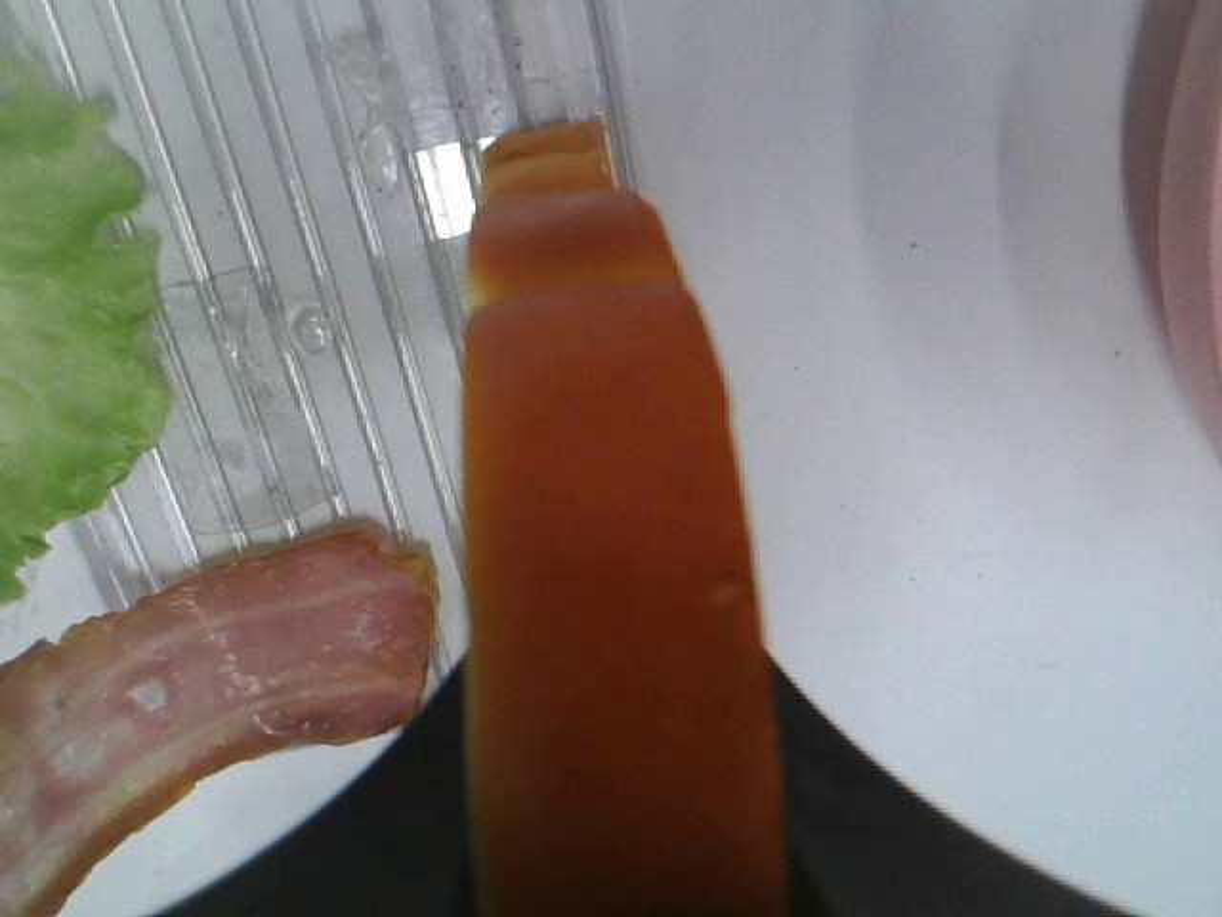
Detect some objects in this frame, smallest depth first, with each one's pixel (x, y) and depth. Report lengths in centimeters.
1. pink plate: [1190, 214]; 16.4 cm
2. clear plastic tray: [312, 167]; 17.8 cm
3. green lettuce leaf: [84, 394]; 17.9 cm
4. bacon slice: [105, 726]; 18.9 cm

